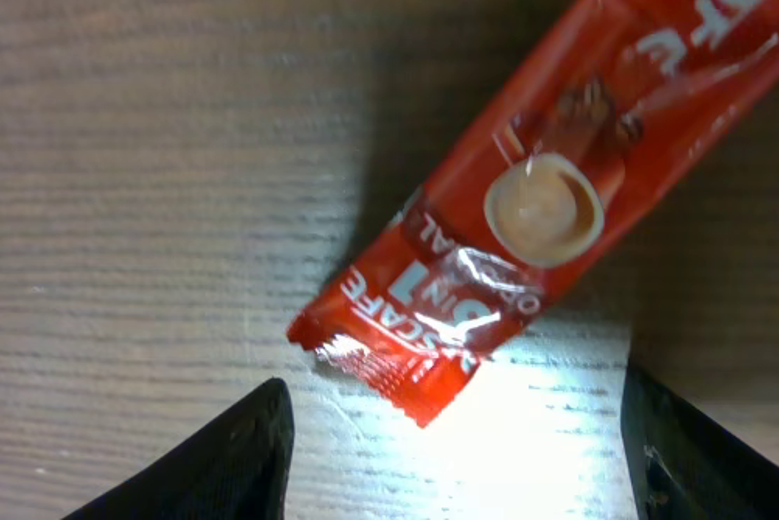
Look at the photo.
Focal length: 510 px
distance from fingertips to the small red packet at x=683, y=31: 8 centimeters
